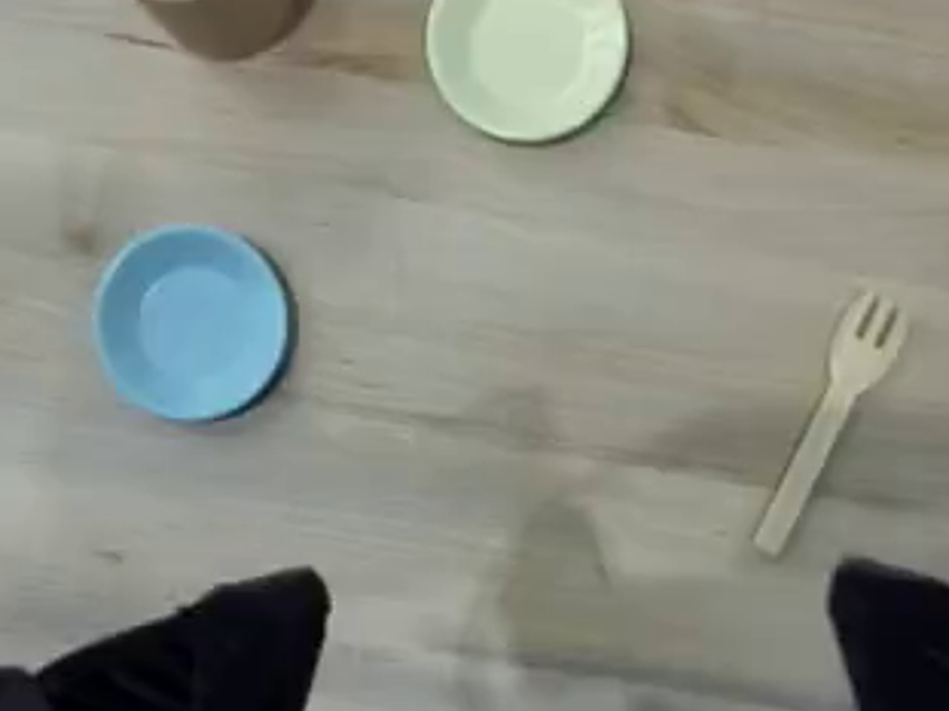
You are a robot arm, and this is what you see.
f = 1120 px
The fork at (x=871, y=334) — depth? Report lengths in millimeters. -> 448 mm.
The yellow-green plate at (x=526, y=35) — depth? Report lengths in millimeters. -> 446 mm.
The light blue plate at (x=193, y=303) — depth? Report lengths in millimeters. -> 454 mm.
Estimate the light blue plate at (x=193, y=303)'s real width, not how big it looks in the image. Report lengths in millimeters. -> 78 mm.
